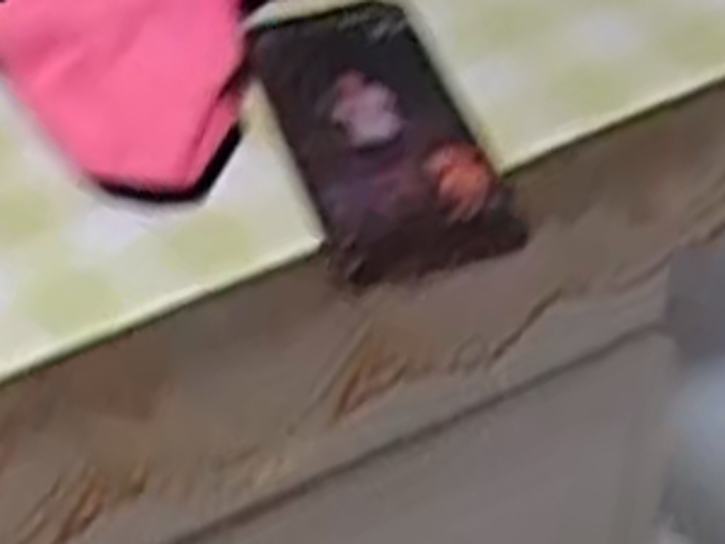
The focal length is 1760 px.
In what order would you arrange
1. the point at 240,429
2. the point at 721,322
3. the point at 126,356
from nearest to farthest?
the point at 126,356 < the point at 240,429 < the point at 721,322

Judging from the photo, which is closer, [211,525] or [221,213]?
[221,213]

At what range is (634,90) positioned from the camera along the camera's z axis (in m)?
0.774

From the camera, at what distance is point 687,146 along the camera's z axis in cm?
76.8

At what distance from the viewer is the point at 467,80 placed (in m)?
0.749

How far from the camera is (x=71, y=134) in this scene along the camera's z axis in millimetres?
730

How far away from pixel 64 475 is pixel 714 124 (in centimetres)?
31.1

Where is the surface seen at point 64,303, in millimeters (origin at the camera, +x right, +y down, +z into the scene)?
(-117, 12, 684)

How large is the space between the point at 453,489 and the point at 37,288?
279mm

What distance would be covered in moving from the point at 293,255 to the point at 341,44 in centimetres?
11.5

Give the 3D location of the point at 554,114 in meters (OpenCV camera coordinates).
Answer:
(0.081, -0.067, 0.763)

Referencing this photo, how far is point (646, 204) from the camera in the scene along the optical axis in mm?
775

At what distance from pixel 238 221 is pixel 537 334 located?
194 millimetres

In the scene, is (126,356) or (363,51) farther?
(363,51)

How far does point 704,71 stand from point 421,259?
0.186 meters

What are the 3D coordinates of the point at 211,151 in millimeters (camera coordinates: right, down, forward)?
(-62, -50, 719)

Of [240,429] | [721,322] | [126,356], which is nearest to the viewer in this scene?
[126,356]

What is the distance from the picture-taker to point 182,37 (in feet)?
2.453

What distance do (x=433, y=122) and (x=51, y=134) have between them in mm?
160

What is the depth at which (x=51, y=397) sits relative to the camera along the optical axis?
659mm

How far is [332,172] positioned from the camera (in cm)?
71.5

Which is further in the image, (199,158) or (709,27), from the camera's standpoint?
(709,27)

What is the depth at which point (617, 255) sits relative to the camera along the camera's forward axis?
2.582 feet
